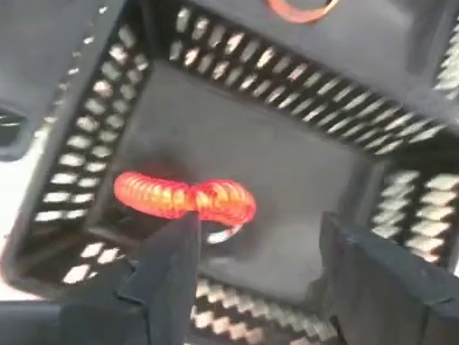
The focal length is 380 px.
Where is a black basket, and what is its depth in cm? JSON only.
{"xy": [202, 102], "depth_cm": 18.0}
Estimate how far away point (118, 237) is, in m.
0.169
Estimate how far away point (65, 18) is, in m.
0.170
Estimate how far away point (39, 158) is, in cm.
11.9
